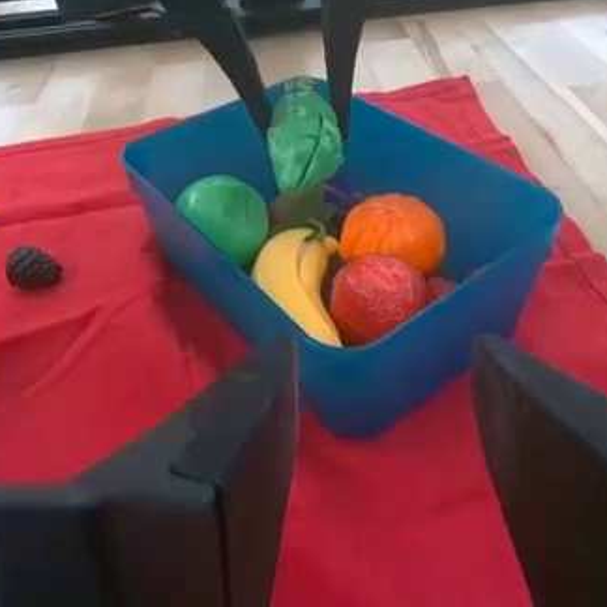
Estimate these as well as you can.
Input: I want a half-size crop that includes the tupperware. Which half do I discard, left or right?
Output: left
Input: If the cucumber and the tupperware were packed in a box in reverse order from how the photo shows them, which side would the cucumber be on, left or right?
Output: right
